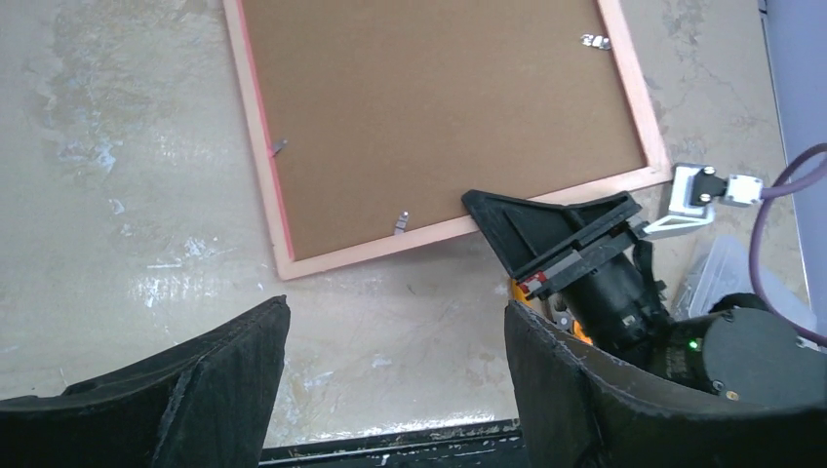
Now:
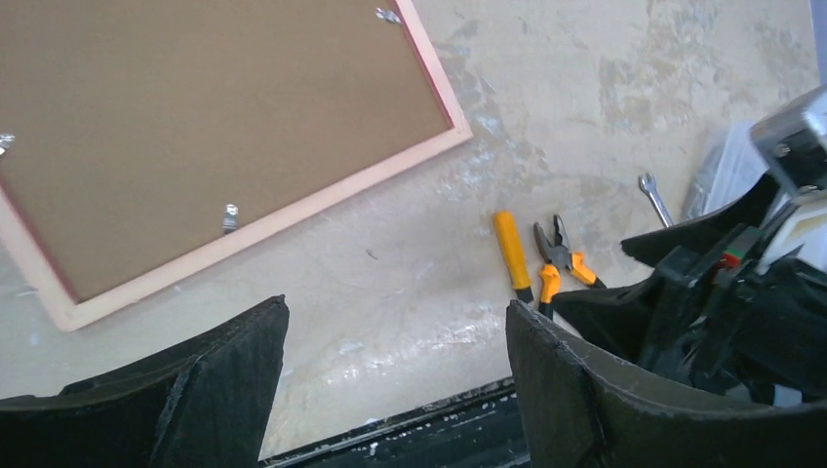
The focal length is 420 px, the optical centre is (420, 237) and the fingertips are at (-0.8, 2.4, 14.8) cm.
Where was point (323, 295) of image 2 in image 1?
[368, 314]
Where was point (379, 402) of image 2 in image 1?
[397, 415]
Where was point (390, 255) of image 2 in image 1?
[425, 293]
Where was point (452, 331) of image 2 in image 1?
[466, 366]
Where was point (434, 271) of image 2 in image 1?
[458, 313]
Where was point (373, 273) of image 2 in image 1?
[409, 304]
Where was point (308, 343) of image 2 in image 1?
[349, 352]
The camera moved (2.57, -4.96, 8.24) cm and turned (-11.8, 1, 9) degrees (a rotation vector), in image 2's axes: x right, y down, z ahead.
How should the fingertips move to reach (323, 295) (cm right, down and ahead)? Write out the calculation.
Same point in image 1: (368, 314)
Lens distortion: small
Without the rotation = (368, 314) rotated by (11.8, -1, -9) degrees = (367, 235)
Parallax in y = 235 - 295 = -60 px
Pixels from centre = 235 - 237 = -2 px
Depth = (focal length * move down - pixels from centre * move ahead) / parallax = (420 * (-4.96) - (-2) * 8.24) / (-60) = (-2083.2 - (-16.48)) / (-60) = -2066.72 / (-60) = 34.4 cm
Right of the camera = (x - centre x) * depth / focal length = (323 - 420) * 34.4 / 420 = -7.9 cm
Down from the camera = (y - centre y) * depth / focal length = (295 - 237) * 34.4 / 420 = 4.8 cm
From the fingertips = (right, down, depth) - fingertips = (-7.9, 4.8, 34.4) - (-0.8, 2.4, 14.8) = (-7.1, 2.4, 19.6) cm
Is that point where the fingertips would close? no
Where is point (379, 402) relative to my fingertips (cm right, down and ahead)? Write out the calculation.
Same point in image 1: (397, 415)
Lens distortion: small
Without the rotation = (397, 415) rotated by (11.8, -1, -9) degrees = (411, 322)
Parallax in y = 322 - 402 = -80 px
Pixels from centre = 322 - 237 = 85 px
Depth = (focal length * move down - pixels from centre * move ahead) / parallax = (420 * (-4.96) - 85 * 8.24) / (-80) = (-2083.2 - 700.4) / (-80) = -2783.6 / (-80) = 34.8 cm
Right of the camera = (x - centre x) * depth / focal length = (379 - 420) * 34.8 / 420 = -3.4 cm
Down from the camera = (y - centre y) * depth / focal length = (402 - 237) * 34.8 / 420 = 13.7 cm
From the fingertips = (right, down, depth) - fingertips = (-3.4, 13.7, 34.8) - (-0.8, 2.4, 14.8) = (-2.6, 11.3, 20.0) cm
Is that point where the fingertips would close? no
